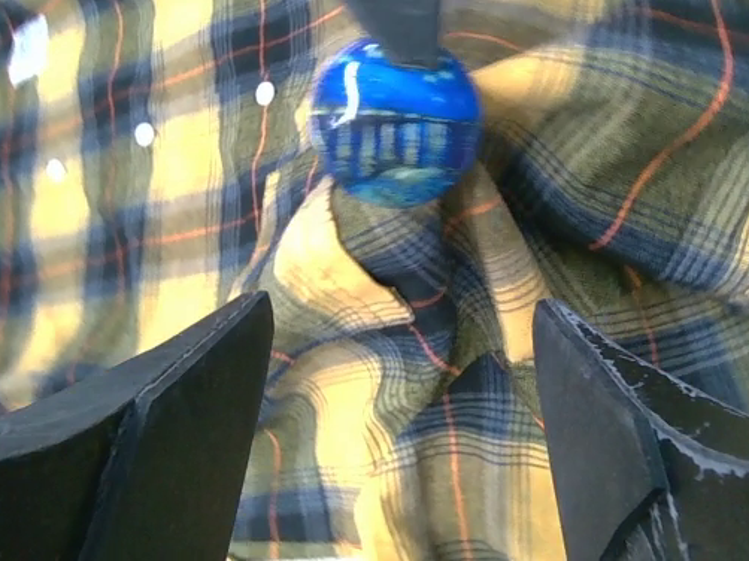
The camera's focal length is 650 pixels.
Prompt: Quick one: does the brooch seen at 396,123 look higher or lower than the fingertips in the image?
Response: higher

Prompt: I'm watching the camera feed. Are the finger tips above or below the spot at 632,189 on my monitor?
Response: below

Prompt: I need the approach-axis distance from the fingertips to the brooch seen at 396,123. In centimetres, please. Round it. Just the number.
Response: 4

